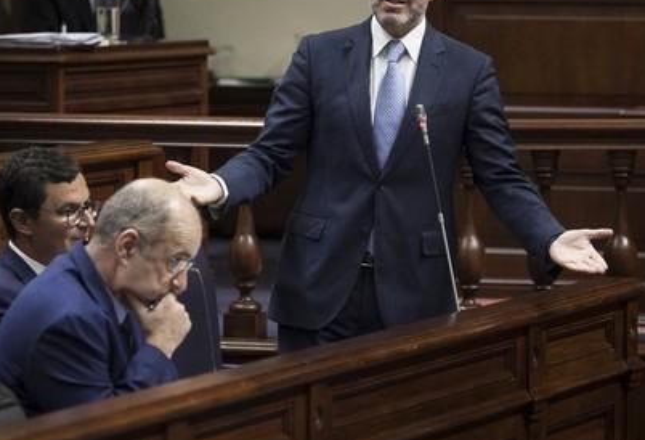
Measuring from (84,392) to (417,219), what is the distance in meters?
1.56

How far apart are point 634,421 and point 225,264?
4301 millimetres

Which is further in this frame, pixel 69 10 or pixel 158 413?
pixel 69 10

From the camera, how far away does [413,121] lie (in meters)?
9.23

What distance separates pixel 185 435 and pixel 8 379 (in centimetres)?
79

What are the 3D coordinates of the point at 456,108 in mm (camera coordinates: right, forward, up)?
(269, 9249, 224)

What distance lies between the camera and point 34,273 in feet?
29.7

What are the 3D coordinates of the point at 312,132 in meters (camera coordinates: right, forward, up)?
(-0.02, 9.38, 0.18)

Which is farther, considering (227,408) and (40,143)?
(40,143)

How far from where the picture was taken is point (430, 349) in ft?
28.3

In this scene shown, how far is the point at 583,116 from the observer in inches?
544

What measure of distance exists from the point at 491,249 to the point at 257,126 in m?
1.91

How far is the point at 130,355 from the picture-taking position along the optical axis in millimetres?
8205

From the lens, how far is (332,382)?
8.10 metres

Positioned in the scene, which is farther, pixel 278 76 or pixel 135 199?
pixel 278 76

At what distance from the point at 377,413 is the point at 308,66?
111 centimetres

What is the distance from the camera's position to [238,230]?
12.2 m

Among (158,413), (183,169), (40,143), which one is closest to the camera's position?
(158,413)

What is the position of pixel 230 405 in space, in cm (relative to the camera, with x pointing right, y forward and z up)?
(-15, 748, -30)

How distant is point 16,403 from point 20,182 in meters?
1.52

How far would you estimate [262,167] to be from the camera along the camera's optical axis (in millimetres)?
9266

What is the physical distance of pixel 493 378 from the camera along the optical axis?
30.1 feet

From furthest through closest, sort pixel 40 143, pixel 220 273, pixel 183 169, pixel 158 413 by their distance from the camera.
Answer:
pixel 220 273, pixel 40 143, pixel 183 169, pixel 158 413
